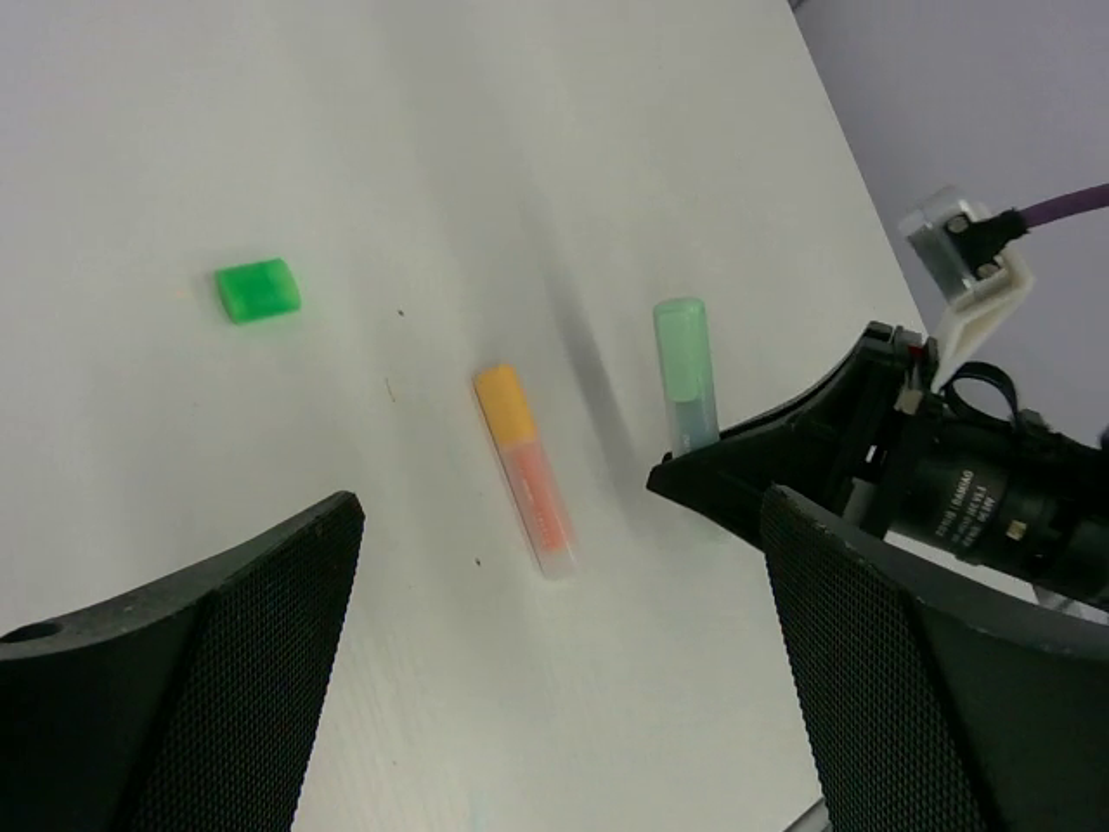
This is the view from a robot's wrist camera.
Q1. Do you know how wide the mint pen at (680, 319) is? [millimeters] Roughly is fine. Leave out the unit.
A1. 24

Q2. whats closer to the camera the brighter green clipped plastic cap at (255, 290) or the orange pen at (498, 389)
A2. brighter green clipped plastic cap

Q3. How long is it, the mint pen at (680, 319)? [millimeters] Roughly is fine. Leave out the unit.
A3. 74

Q4. For a 65mm opening, is the brighter green clipped plastic cap at (255, 290) narrow enough? Yes or no?
A4. Yes.

Q5. Please tell me the depth of the mint pen at (680, 319) as seen from the camera. [millimeters] Roughly is fine. Leave out the unit.
A5. 331

